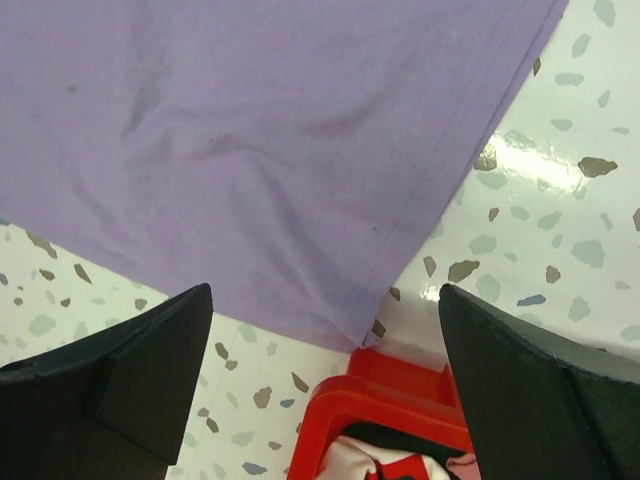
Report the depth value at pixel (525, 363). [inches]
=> 3.3 inches
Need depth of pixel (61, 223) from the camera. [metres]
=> 0.285 metres
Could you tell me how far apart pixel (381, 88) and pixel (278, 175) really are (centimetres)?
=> 8.1 centimetres
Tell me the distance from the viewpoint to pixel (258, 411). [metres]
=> 0.294 metres
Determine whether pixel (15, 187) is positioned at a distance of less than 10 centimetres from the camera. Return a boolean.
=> false
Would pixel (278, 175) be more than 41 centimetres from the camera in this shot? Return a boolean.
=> false
